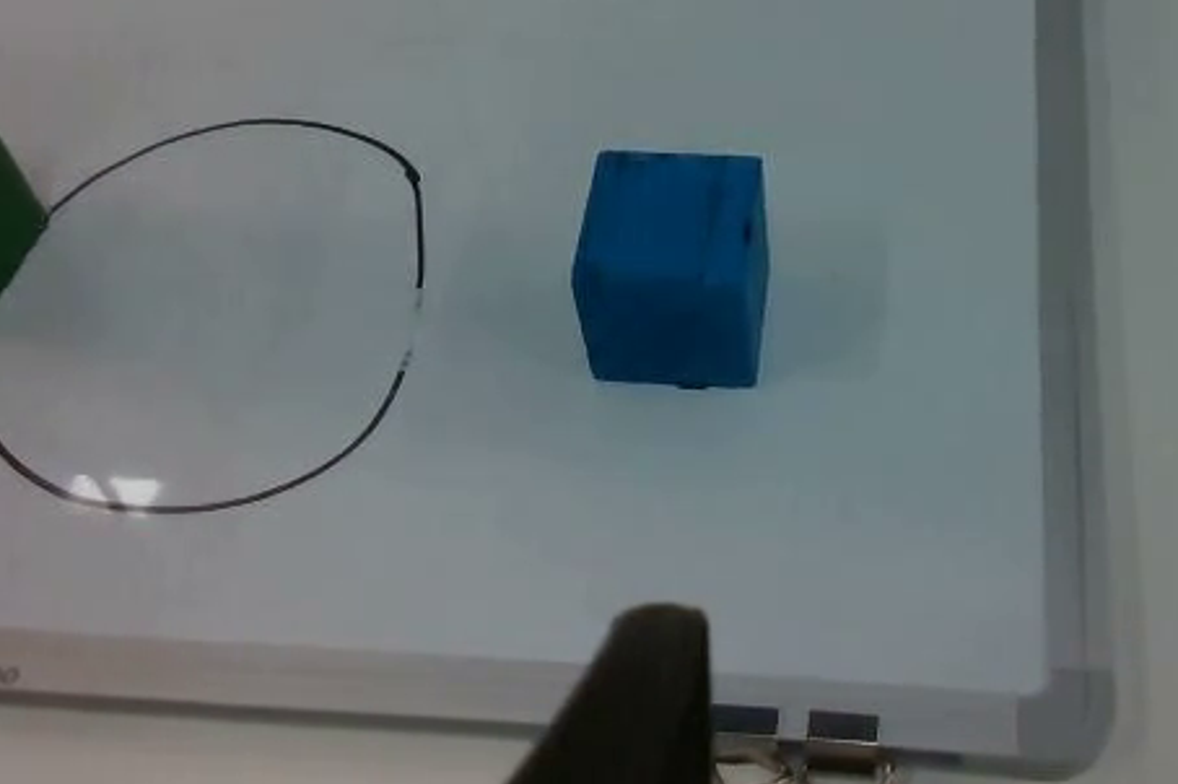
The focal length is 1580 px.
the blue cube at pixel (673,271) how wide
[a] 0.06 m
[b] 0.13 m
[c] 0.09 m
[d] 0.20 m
a
